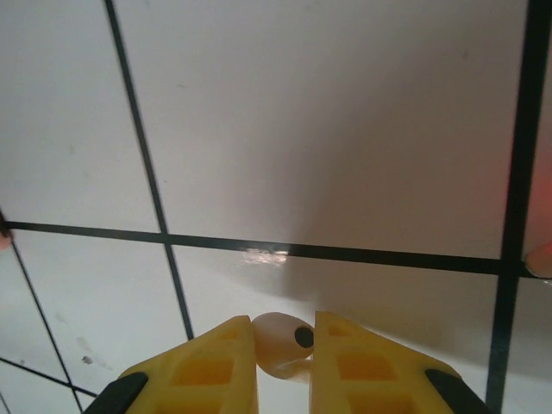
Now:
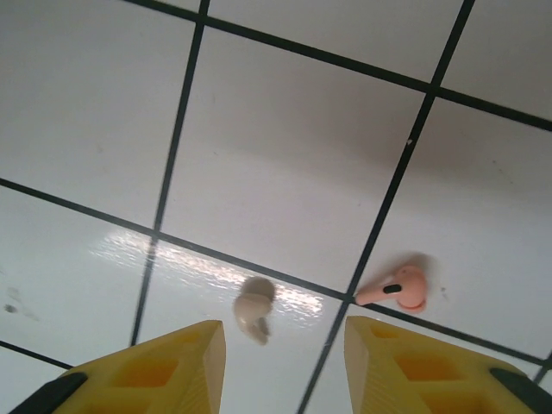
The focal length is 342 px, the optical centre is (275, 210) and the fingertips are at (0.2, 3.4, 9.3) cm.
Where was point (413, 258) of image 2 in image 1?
out of view
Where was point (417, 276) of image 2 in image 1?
out of view
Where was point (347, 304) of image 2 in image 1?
[510, 278]
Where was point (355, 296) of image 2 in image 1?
[525, 259]
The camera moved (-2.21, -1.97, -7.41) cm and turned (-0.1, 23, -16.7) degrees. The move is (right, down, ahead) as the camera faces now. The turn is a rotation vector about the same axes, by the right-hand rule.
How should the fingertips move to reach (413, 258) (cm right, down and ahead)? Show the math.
Match in image 1: out of view, so can't triangulate
Estimated depth ≈ 15.6 cm
Right of the camera = (x - centre x) * depth / focal length = (413 - 275) * 15.6 / 342 = 6.3 cm
Down from the camera = (y - centre y) * depth / focal length = (258 - 210) * 15.6 / 342 = 2.2 cm
From the fingertips = (right, down, depth) - fingertips = (6.3, 2.2, 15.6) - (0.2, 3.4, 9.3) = (6.1, -1.2, 6.3) cm
Between the fingers? no
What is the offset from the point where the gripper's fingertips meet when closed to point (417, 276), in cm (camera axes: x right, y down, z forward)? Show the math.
Match in image 1: out of view, so can't triangulate
Estimated depth ≈ 15.1 cm
Right of the camera = (x - centre x) * depth / focal length = (417 - 275) * 15.1 / 342 = 6.3 cm
Down from the camera = (y - centre y) * depth / focal length = (276 - 210) * 15.1 / 342 = 2.9 cm
From the fingertips = (right, down, depth) - fingertips = (6.3, 2.9, 15.1) - (0.2, 3.4, 9.3) = (6.1, -0.5, 5.8) cm
Between the fingers? no
